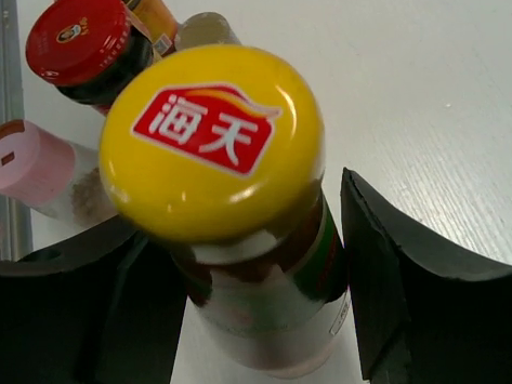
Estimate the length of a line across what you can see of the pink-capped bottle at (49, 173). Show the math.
True span ≈ 4.7 cm
Edges: (34, 207), (65, 139)
Apparent span = √((65 - 34)² + (207 - 139)²) = 75 px
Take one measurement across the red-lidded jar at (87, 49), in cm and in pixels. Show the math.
True span ≈ 6.0 cm
Edges: (53, 85), (127, 10)
Apparent span = √((127 - 53)² + (85 - 10)²) = 105 px
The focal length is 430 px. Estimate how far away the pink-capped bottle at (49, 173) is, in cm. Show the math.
Depth = focal length × true span / apparent span = 430 × 4.7 / 75 = 26.9 cm
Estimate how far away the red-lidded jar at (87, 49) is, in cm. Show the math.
Depth = focal length × true span / apparent span = 430 × 6.0 / 105 = 24.6 cm
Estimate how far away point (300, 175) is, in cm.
6.4
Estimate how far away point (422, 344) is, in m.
0.062
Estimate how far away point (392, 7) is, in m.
0.365
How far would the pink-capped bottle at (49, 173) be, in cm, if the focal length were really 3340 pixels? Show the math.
Depth = focal length × true span / apparent span = 3340 × 4.7 / 75 = 209.3 cm
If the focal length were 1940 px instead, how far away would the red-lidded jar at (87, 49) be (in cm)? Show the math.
Depth = focal length × true span / apparent span = 1940 × 6.0 / 105 = 110.9 cm
